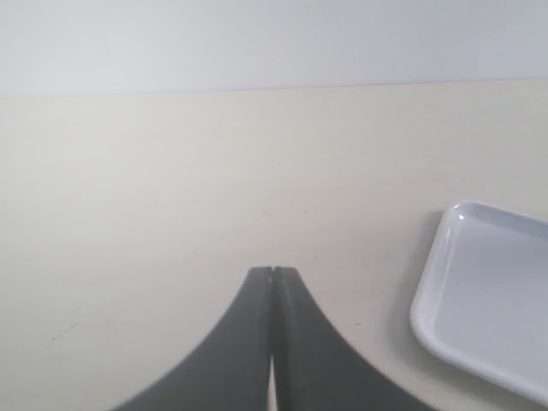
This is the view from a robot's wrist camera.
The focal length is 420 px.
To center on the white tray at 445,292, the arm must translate right.
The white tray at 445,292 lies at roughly 337 mm from the camera.
